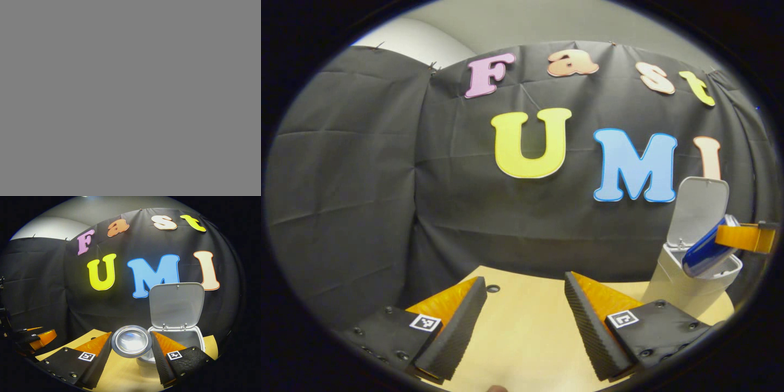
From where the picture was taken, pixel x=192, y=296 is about 8.9 inches away.
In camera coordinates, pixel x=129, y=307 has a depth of 23.2 inches.
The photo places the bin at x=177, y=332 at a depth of 10.2 inches.
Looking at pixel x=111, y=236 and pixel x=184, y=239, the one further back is pixel x=111, y=236.
